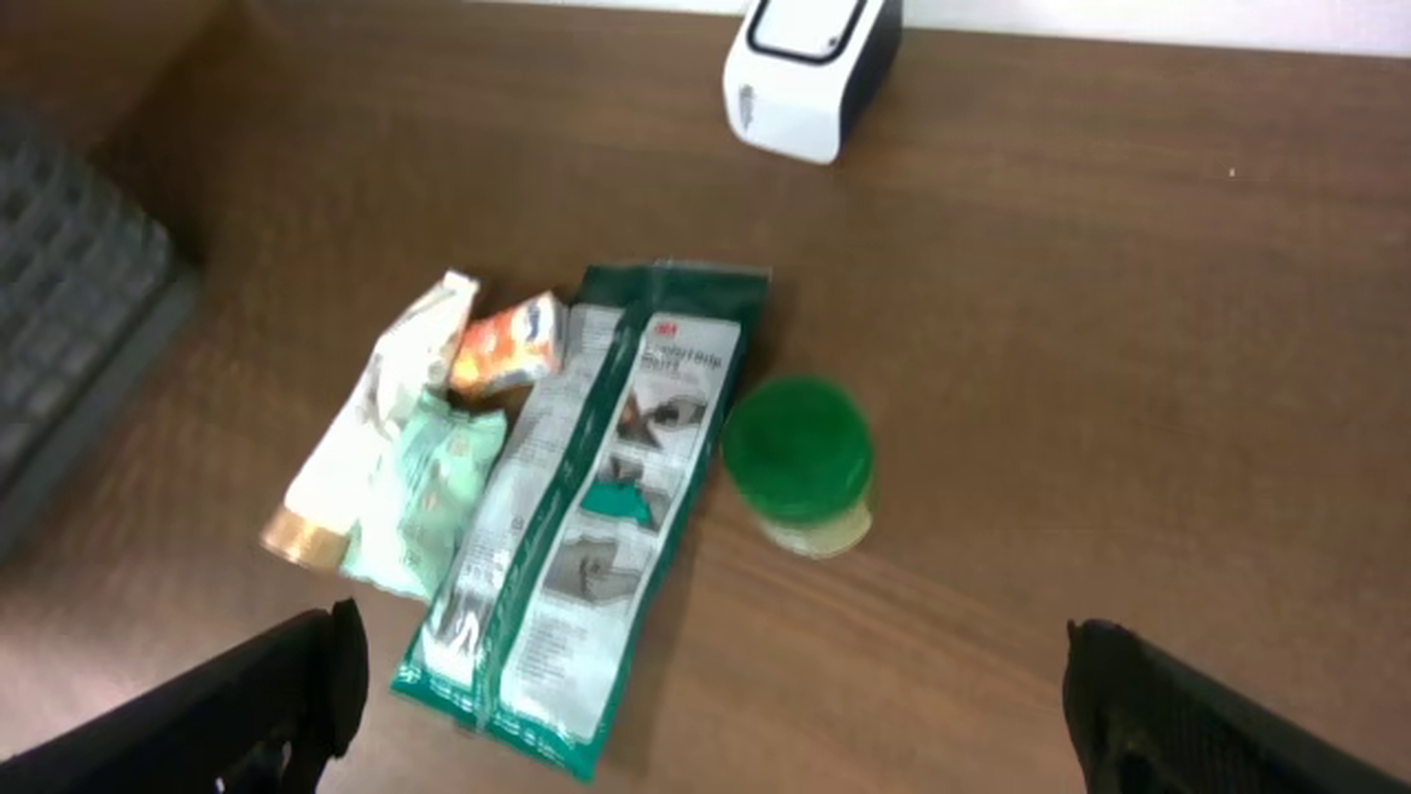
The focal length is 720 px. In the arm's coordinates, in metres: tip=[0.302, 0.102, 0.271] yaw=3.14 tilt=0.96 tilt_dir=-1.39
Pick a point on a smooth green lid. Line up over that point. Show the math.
Smooth green lid: at (796, 444)
Spot straight below the gripper: (853, 754)
Error right in the image ≈ -0.006 m
Error up in the image ≈ 0.119 m
Image right, in the arm's axes = (cos(yaw), sin(yaw)) = (cos(3.14), sin(3.14)) = (-1.000, 0.002)
Image up, in the arm's axes = (-sin(yaw), cos(yaw)) = (-0.002, -1.000)
Move = error right · image right + error up · image up = -0.006 · (-1.000, 0.002) + 0.119 · (-0.002, -1.000) = (0.006, -0.119) m
Goal = tip + move = (0.302, 0.102) + (0.006, -0.119) = (0.308, -0.017) m
Length of the move = √(0.006² + (-0.119)²) = 0.119 m
Lined up before moving (within 0.02 m)? 0.119 ≥ 0.02, so no
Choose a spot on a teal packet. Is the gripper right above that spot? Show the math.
Teal packet: at (516, 662)
Spot straight below the gripper: (853, 754)
Error right in the image ≈ -0.168 m
Error up in the image ≈ 0.043 m
Image right, in the arm's axes = (cos(yaw), sin(yaw)) = (cos(3.14), sin(3.14)) = (-1.000, 0.002)
Image up, in the arm's axes = (-sin(yaw), cos(yaw)) = (-0.002, -1.000)
Move = error right · image right + error up · image up = -0.168 · (-1.000, 0.002) + 0.043 · (-0.002, -1.000) = (0.168, -0.043) m
Goal = tip + move = (0.302, 0.102) + (0.168, -0.043) = (0.470, 0.059) m
Length of the move = √(0.168² + (-0.043)²) = 0.173 m
Lined up (within 0.02 m)? 0.173 ≥ 0.02, so no
